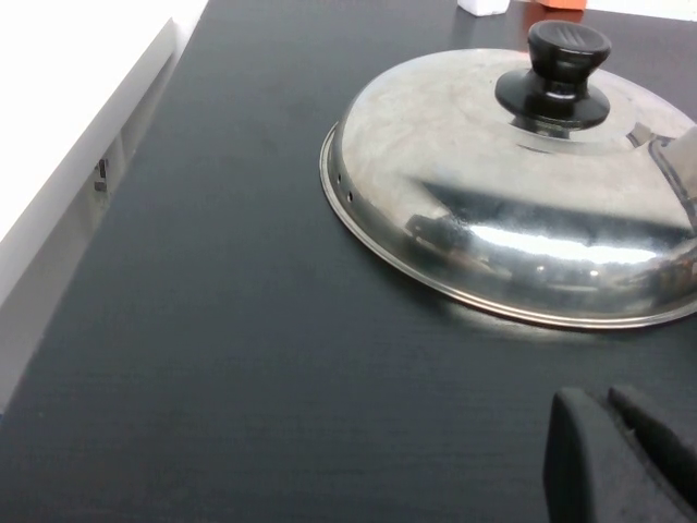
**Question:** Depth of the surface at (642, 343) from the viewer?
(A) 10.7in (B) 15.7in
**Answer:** (A)

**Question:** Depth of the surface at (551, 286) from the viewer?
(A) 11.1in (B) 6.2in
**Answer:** (A)

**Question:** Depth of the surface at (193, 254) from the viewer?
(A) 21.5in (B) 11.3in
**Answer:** (B)

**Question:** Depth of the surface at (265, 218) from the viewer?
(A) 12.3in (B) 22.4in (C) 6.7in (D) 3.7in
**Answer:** (A)

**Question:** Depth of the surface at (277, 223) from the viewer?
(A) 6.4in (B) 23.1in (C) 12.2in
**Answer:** (C)

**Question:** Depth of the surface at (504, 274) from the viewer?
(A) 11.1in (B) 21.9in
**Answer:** (A)

